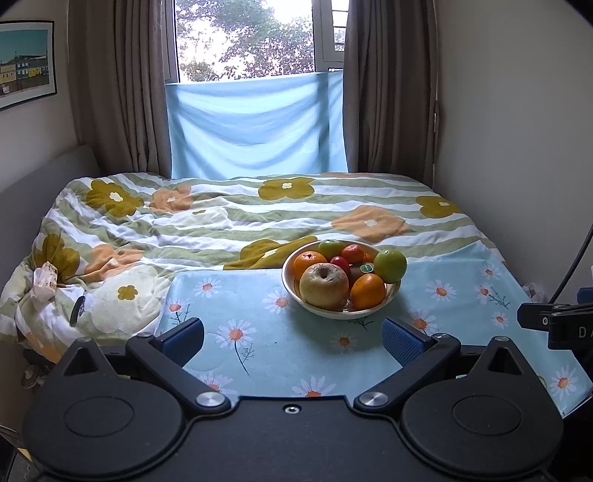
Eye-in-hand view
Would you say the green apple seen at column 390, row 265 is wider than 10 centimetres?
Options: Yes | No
No
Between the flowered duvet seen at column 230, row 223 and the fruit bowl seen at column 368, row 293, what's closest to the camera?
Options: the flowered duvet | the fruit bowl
the fruit bowl
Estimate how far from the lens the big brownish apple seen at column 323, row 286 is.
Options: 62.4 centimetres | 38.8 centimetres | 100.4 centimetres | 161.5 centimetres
38.8 centimetres
